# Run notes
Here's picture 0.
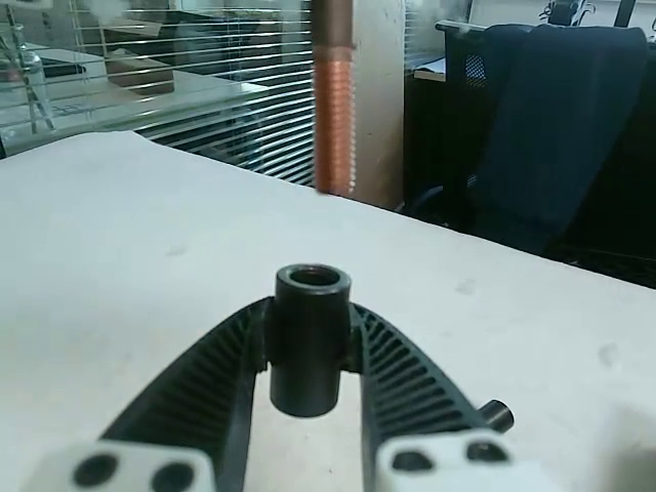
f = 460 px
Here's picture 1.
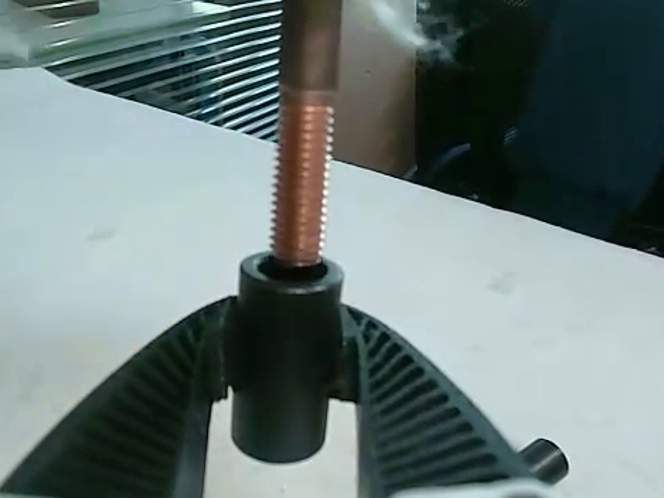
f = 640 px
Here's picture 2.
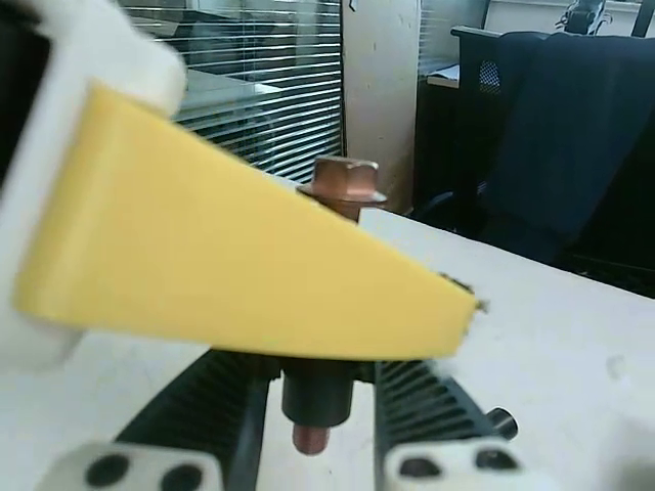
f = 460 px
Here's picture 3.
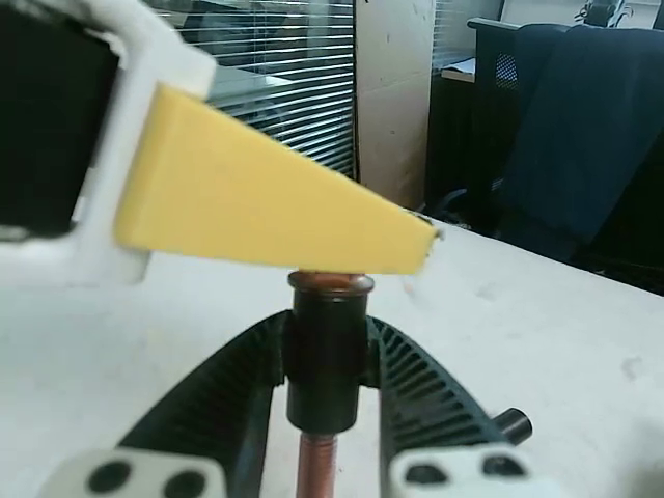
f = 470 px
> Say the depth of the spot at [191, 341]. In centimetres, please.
Roughly 34.4 cm from the viewpoint.
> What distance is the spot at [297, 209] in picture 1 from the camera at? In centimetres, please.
I'd say 12.0 cm.
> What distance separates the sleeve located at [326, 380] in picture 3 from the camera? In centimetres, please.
The sleeve located at [326, 380] in picture 3 sits about 12.3 cm away.
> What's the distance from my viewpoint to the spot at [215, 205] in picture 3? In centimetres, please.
Somewhere near 8.7 cm.
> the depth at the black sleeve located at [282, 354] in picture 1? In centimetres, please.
12.1 cm.
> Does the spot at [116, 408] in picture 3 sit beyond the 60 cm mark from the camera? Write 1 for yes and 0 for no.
0
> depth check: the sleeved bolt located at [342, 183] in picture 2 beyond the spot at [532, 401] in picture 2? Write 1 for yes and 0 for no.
0
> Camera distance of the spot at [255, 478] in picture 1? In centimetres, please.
Around 28.0 cm.
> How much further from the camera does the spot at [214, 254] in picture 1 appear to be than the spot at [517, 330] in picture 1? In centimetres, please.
Something like 6.9 cm.
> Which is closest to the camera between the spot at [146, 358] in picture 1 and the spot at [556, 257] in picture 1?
Should be the spot at [146, 358] in picture 1.
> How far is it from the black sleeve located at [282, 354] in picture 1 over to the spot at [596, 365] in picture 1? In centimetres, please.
27.6 cm
